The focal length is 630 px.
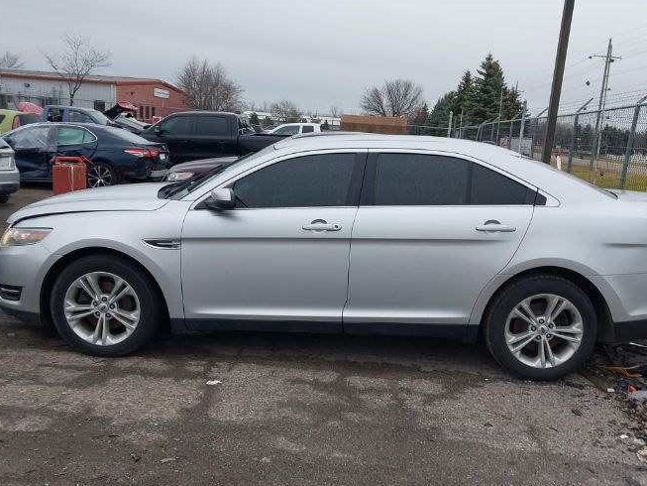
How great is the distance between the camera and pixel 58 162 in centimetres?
1242

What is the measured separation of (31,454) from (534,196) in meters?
3.51

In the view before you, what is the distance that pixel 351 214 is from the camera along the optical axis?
444cm

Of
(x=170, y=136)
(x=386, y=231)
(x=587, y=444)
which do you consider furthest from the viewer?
(x=170, y=136)

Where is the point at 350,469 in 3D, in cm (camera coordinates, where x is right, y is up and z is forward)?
(14, -118, 329)

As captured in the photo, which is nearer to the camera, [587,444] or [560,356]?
[587,444]

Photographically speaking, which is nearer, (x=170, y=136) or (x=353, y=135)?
(x=353, y=135)

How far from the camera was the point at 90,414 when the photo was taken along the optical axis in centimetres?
378

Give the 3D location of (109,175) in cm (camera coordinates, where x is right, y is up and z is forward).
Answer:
(-451, 143, 1340)

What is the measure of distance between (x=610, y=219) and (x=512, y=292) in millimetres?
824

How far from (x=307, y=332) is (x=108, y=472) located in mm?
1953

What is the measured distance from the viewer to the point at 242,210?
14.8 ft

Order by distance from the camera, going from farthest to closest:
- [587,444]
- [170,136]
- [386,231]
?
[170,136] → [386,231] → [587,444]

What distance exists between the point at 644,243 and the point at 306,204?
91.8 inches

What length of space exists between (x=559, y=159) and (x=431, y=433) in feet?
34.2

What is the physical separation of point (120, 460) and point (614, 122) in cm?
914

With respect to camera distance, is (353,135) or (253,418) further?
(353,135)

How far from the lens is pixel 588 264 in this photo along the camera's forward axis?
14.1 feet

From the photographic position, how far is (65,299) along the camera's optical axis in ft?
15.1

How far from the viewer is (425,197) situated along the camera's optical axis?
4.50 metres

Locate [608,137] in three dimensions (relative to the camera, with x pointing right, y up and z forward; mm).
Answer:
(4539, 1679, 10082)

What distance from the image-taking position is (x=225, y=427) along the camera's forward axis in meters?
3.68

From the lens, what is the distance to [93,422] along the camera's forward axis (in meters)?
3.68
